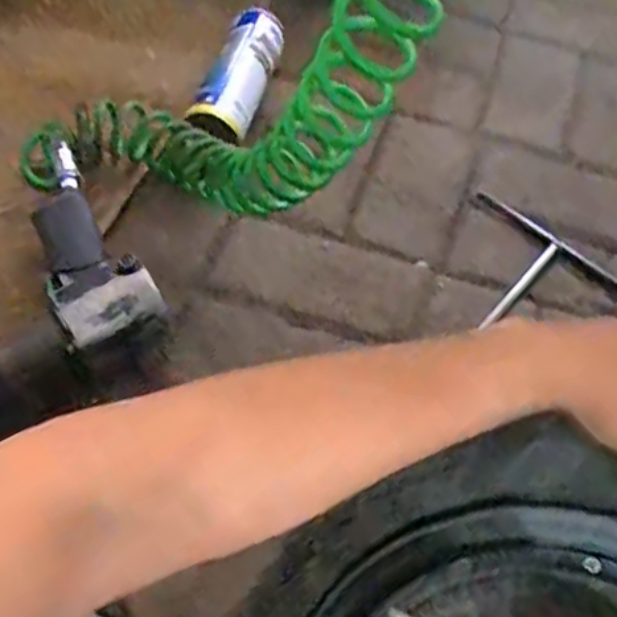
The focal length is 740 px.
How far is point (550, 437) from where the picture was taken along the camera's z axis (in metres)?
0.426

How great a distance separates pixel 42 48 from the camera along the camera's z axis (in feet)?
3.137

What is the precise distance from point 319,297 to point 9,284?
0.319 metres

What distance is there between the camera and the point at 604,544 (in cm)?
40.1

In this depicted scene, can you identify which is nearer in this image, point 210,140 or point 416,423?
point 416,423

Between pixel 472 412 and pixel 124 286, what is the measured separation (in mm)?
376

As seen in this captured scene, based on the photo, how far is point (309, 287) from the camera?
71.0cm

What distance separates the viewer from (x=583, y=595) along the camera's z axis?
0.398 meters

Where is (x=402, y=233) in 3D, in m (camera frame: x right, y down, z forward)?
(0.103, -0.083, 0.814)

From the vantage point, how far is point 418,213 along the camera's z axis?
0.817 meters

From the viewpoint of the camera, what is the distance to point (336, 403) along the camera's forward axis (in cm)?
30.1

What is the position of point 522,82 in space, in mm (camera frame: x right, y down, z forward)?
(265, -280, 910)

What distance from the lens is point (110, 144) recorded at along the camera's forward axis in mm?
750

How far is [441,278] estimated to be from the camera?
0.741 metres

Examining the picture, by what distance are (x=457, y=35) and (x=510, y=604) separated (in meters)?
0.709

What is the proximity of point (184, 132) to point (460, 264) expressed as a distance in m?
0.304

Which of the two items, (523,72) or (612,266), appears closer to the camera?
(612,266)

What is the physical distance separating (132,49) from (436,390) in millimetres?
932

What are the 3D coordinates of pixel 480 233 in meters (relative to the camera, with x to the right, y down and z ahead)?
(0.177, -0.078, 0.762)

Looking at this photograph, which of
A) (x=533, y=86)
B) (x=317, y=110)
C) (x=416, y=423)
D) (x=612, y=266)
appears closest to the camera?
(x=416, y=423)

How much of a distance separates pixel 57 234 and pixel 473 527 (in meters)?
0.511

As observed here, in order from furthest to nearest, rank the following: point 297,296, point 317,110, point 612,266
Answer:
point 612,266 > point 297,296 > point 317,110

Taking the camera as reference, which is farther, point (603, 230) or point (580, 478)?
point (603, 230)
